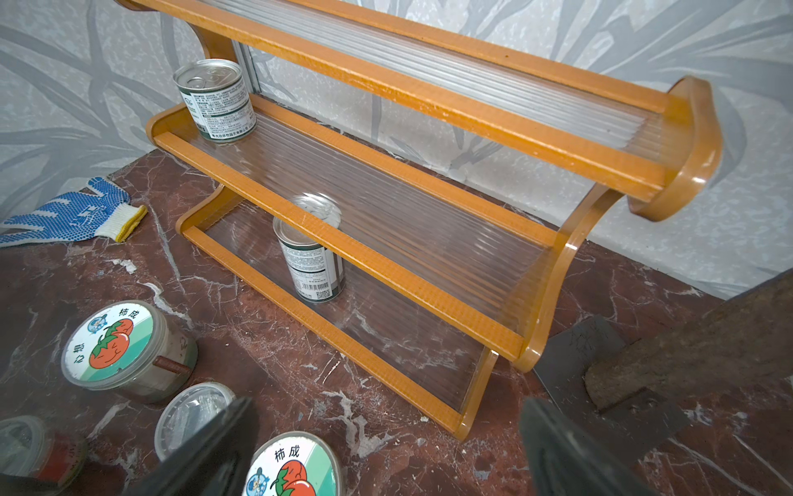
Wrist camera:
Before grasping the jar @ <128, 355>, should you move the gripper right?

No.

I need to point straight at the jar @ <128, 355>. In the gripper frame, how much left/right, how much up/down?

Left: 258 mm, down: 122 mm.

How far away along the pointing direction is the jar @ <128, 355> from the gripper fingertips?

Approximately 138 mm.

